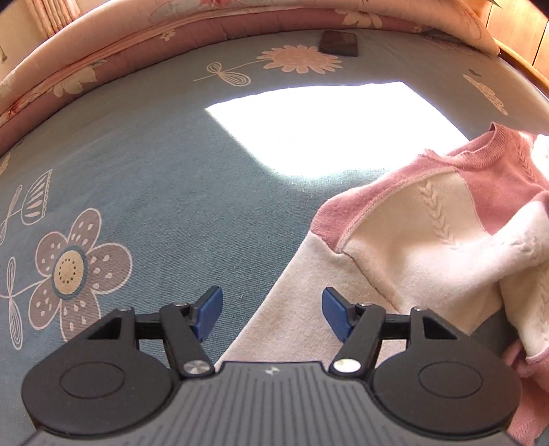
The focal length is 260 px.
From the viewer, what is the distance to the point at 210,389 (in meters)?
0.05

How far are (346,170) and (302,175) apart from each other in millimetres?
45

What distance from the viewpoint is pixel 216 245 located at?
21.6 cm

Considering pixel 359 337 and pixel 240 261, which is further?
pixel 240 261

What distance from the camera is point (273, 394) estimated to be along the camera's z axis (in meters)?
0.05

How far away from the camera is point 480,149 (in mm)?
231

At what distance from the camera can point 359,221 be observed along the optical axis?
18.3 cm

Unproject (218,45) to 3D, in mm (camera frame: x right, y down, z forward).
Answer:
(-120, -414, 451)

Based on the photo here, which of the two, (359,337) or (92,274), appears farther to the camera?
(92,274)

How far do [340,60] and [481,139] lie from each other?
0.28 metres

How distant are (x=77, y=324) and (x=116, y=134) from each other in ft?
0.91

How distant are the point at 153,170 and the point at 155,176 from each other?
1.1cm

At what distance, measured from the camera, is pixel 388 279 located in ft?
0.55

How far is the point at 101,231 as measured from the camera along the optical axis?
0.23 metres

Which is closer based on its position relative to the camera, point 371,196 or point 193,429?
point 193,429

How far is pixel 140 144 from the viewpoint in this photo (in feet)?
0.97

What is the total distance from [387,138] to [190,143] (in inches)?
9.19

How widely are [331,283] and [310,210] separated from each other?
0.244ft

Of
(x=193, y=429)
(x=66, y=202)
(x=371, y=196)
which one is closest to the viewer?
(x=193, y=429)

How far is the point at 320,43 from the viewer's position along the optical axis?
0.41 meters

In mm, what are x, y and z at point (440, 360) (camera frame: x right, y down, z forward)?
(48, 36, 54)

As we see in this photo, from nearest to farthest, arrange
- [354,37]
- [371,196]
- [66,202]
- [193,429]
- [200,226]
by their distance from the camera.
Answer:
[193,429] < [371,196] < [200,226] < [66,202] < [354,37]

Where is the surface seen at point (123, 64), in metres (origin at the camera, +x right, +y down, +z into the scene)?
(-0.347, -0.387, 0.423)
